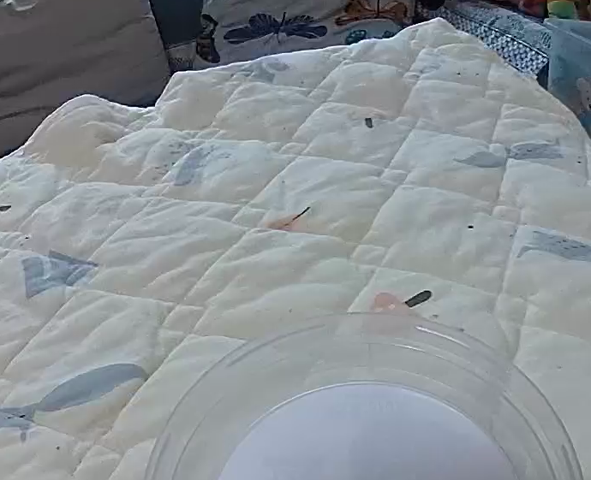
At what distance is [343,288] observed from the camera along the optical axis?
23.9cm

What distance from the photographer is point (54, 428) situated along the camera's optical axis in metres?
0.19

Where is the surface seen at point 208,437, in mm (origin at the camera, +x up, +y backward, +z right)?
(-44, -113, -21)

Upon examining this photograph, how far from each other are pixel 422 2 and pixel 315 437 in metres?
1.60

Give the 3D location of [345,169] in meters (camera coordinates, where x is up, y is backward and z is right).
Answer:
(0.044, -0.325, 0.030)

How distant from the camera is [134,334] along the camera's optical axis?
8.92 inches

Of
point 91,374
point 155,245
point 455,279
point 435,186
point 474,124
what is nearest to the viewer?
point 91,374

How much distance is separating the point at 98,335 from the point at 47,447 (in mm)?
59

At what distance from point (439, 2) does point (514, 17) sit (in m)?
0.29

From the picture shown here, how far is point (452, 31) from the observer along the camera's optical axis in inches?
19.37

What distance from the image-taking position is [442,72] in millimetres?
438

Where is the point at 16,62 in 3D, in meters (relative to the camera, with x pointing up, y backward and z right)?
(0.496, -1.179, -0.714)

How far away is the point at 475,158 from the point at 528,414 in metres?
0.26

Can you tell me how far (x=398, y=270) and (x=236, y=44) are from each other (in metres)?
1.23

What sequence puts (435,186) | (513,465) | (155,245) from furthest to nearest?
1. (435,186)
2. (155,245)
3. (513,465)

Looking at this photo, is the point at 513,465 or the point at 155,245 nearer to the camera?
the point at 513,465

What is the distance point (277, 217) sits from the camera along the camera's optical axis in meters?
0.29

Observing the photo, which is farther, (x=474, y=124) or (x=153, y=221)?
(x=474, y=124)

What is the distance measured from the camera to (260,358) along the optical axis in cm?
12.3

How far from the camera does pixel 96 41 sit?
123.0 centimetres

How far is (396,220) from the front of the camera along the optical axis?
0.28 meters

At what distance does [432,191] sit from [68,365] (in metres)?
0.22

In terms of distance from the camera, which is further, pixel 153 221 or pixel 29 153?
pixel 29 153
